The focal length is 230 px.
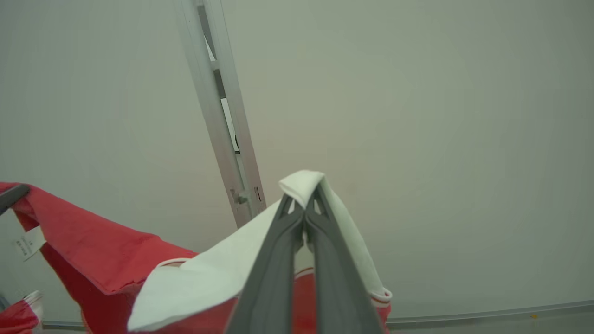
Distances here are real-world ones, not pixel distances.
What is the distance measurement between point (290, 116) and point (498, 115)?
0.373 meters

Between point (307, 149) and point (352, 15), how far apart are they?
0.792 feet

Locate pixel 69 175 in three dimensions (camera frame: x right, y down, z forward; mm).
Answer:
(-565, 21, 545)

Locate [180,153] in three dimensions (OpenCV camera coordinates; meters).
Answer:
(-0.252, -0.029, 0.490)

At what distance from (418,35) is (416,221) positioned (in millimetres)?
356

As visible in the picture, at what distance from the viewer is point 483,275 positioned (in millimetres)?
511

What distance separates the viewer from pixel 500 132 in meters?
0.406

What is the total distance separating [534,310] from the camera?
508 mm

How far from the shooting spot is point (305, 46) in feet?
1.287

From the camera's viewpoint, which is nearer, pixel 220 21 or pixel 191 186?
pixel 220 21

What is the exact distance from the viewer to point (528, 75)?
37.0 centimetres

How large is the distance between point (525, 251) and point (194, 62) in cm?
79.2

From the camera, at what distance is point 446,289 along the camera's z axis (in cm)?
53.6

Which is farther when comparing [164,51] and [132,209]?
[132,209]

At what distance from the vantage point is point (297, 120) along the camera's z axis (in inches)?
17.34

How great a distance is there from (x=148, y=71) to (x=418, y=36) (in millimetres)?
491

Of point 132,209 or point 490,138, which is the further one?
point 132,209

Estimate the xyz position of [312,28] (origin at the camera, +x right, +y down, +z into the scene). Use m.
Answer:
(0.026, -0.233, 0.381)

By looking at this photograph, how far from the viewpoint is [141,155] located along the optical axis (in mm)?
503

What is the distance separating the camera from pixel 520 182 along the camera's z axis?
432mm

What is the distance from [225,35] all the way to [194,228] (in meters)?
0.433
